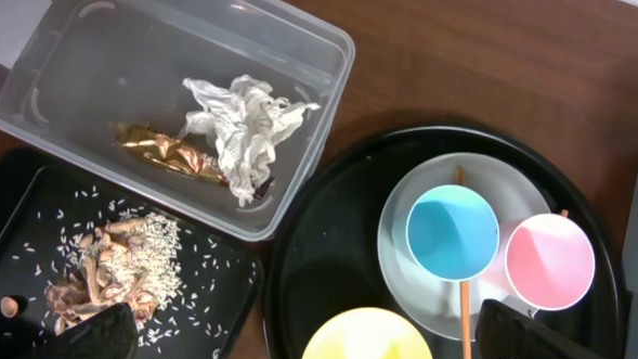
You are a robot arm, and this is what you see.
What lateral and vertical jog brings the TCP onto the line toward the bowl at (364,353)?
Answer: Right 5.4 cm; down 22.0 cm
What's the straight-line gap from fingertip to the chopsticks?
Answer: 30.5 cm
Tell me how far into the scene the bowl sits, measured from the camera.
Answer: 34.8 cm
